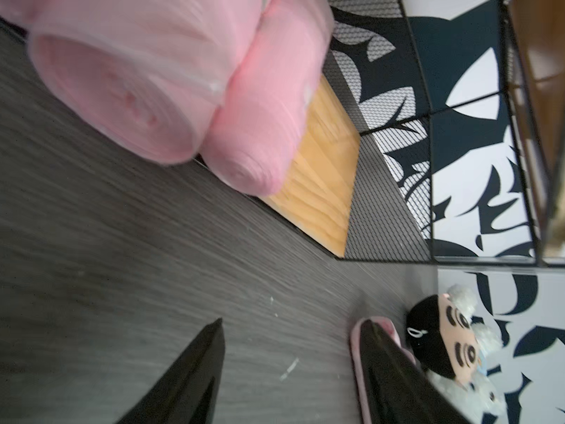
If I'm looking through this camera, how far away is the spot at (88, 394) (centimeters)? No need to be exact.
approx. 10 cm

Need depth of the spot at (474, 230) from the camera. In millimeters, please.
approx. 631 mm

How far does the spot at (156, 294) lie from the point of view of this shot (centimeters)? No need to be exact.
approx. 12 cm

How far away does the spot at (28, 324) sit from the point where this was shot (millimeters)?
approx. 87 mm

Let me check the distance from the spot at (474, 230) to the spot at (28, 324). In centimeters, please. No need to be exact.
approx. 82 cm

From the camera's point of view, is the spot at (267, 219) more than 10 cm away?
yes

